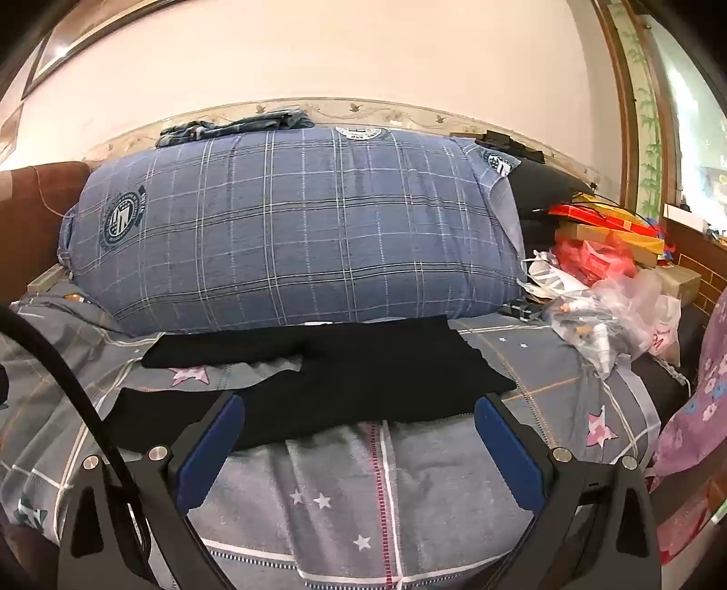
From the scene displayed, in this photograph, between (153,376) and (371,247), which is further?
(371,247)

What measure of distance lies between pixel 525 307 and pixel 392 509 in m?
0.56

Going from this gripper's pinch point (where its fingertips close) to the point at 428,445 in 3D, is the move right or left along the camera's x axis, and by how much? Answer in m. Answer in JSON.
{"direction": "right", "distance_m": 0.078}

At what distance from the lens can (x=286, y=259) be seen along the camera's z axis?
55.3cm

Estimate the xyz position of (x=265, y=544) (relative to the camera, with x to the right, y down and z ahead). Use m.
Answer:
(-0.087, 0.214, 0.181)

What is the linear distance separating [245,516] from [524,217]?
0.87 m

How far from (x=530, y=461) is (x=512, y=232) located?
0.72 meters

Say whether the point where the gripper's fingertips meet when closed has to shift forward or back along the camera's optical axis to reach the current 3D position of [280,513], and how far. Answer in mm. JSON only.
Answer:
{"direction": "forward", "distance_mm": 81}

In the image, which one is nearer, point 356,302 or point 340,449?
point 340,449

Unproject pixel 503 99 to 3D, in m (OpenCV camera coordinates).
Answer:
(0.573, -0.849, 0.757)

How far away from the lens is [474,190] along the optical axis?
0.62 meters

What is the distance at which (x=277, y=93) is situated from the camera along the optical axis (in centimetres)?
64.2

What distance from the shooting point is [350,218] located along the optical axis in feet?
1.87

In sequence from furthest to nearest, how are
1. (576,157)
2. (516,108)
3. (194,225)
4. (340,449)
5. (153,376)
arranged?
(576,157)
(516,108)
(194,225)
(153,376)
(340,449)

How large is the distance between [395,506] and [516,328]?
1.558 ft

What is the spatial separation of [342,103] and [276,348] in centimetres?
76.8

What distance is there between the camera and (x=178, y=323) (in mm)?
528

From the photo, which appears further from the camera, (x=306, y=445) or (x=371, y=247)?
(x=371, y=247)

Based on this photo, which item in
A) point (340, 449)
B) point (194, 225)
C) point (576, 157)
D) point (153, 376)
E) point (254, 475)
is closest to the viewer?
point (254, 475)

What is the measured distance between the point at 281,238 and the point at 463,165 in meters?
0.49

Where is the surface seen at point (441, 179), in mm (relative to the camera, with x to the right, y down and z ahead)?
(200, -325, 603)

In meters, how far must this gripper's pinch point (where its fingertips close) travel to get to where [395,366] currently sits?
0.26

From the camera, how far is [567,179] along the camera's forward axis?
733 mm

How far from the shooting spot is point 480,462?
0.26m

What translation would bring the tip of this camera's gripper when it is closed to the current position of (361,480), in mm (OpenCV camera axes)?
(1, 134, 120)

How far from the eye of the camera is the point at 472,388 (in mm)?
339

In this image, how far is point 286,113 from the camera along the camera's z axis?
534 mm
